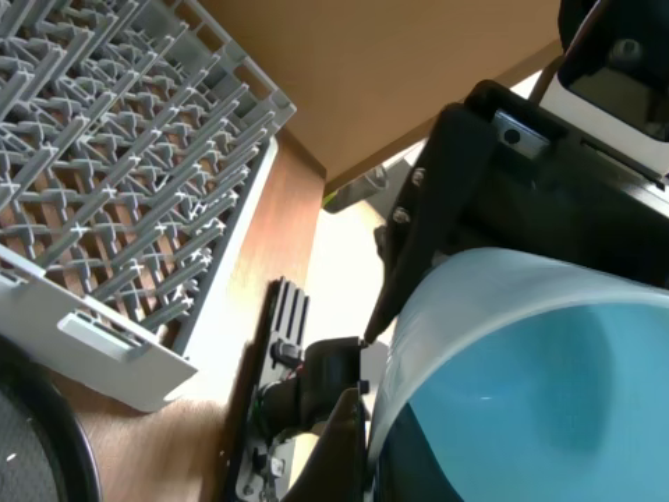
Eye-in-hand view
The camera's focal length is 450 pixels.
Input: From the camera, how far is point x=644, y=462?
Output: 10.7 cm
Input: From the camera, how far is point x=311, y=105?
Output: 82.5 cm
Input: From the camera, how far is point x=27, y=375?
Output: 38.2 cm
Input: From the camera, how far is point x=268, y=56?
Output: 75.8 cm
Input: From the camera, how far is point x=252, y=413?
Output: 51.7 cm
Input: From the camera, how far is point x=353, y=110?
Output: 82.8 cm
